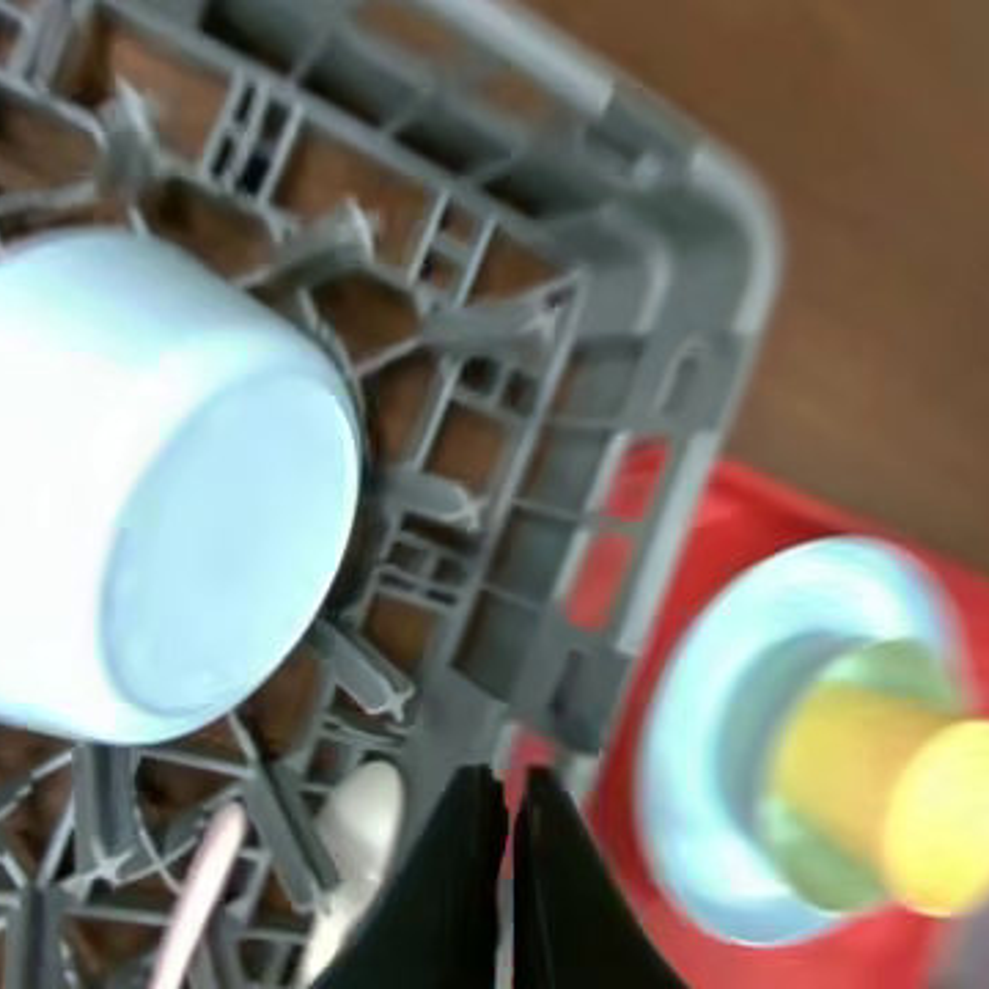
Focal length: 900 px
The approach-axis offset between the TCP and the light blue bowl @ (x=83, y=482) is 8.3 cm.
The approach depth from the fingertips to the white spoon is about 14.1 cm.
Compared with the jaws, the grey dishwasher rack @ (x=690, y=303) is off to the right.
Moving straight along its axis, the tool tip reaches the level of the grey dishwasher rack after 19.6 cm.
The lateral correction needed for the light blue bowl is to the left.
